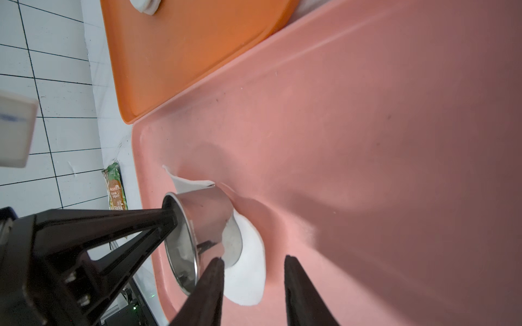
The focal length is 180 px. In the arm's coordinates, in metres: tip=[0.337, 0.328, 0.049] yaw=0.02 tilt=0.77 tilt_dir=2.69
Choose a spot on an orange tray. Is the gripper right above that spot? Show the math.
Orange tray: pixel (167, 48)
Where the gripper would land: (287, 241)
Offset right in the picture ~ -0.138 m
Offset up in the picture ~ 0.143 m
Picture right, in the arm's axes = (cos(yaw), sin(yaw)) = (cos(0.02), sin(0.02)) = (1.000, 0.020)
Picture up, in the arm's axes = (-sin(yaw), cos(yaw)) = (-0.020, 1.000)
Move = offset right * picture right + offset up * picture up = -0.138 * (1.000, 0.020) + 0.143 * (-0.020, 1.000) = (-0.141, 0.140) m
Goal = tip + move = (0.337, 0.328) + (-0.141, 0.140) = (0.196, 0.468) m
Distance to move = sqrt((-0.141)**2 + 0.140**2) = 0.199 m
Lined up (within 0.02 m)? 0.199 >= 0.02, so no
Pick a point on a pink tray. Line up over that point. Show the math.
Pink tray: pixel (354, 131)
Where the gripper would land: (287, 241)
Offset right in the picture ~ 0.035 m
Offset up in the picture ~ 0.065 m
Picture right, in the arm's axes = (cos(yaw), sin(yaw)) = (cos(0.02), sin(0.02)) = (1.000, 0.020)
Picture up, in the arm's axes = (-sin(yaw), cos(yaw)) = (-0.020, 1.000)
Move = offset right * picture right + offset up * picture up = 0.035 * (1.000, 0.020) + 0.065 * (-0.020, 1.000) = (0.034, 0.066) m
Goal = tip + move = (0.337, 0.328) + (0.034, 0.066) = (0.371, 0.394) m
Distance to move = sqrt(0.034**2 + 0.066**2) = 0.074 m
Lined up to begin with (within 0.02 m)? 0.074 >= 0.02, so no
